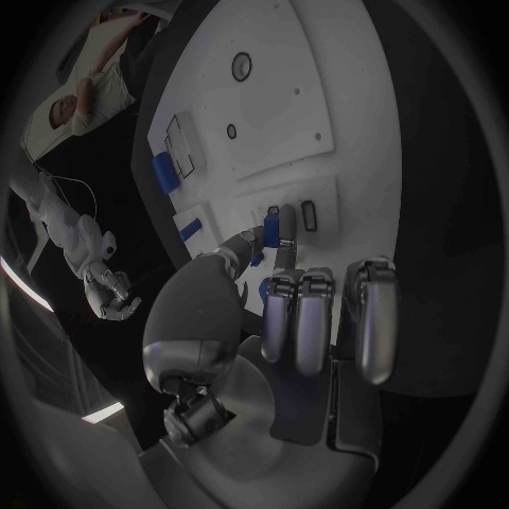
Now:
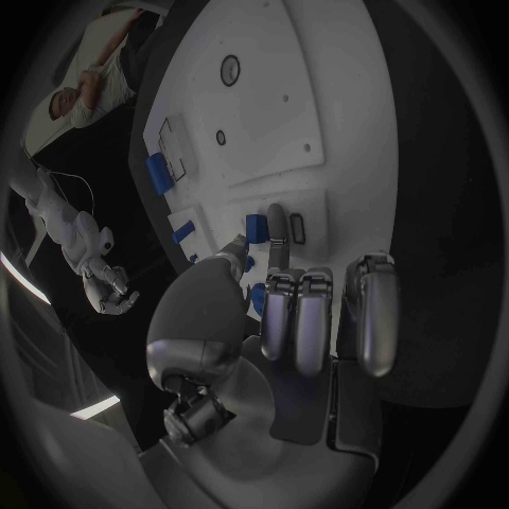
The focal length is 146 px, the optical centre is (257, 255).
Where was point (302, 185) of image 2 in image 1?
[313, 173]
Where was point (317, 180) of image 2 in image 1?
[327, 168]
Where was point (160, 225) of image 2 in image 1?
[164, 227]
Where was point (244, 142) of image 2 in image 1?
[255, 134]
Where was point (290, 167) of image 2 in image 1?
[301, 155]
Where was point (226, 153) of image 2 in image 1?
[236, 147]
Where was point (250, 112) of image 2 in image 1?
[262, 106]
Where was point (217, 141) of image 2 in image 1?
[228, 135]
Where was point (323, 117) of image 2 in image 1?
[332, 108]
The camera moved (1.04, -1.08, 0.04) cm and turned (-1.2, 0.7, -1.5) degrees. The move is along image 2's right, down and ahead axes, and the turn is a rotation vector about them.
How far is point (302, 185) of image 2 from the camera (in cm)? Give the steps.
In image 1: (313, 173)
Lens distortion: too large to triangulate
Depth ≈ 10.8 cm
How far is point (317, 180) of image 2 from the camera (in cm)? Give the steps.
In image 1: (327, 168)
Lens distortion: too large to triangulate
Depth ≈ 9.9 cm
